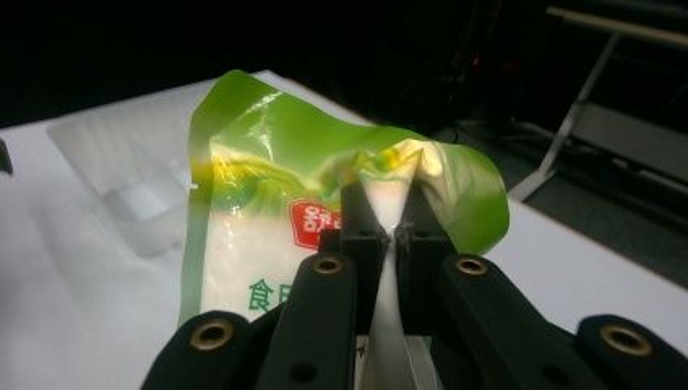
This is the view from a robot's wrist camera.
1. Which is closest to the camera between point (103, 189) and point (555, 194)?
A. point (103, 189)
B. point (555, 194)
A
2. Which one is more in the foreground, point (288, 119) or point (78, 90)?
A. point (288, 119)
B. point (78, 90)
A
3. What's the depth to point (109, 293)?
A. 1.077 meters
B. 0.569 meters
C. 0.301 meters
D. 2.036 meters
C
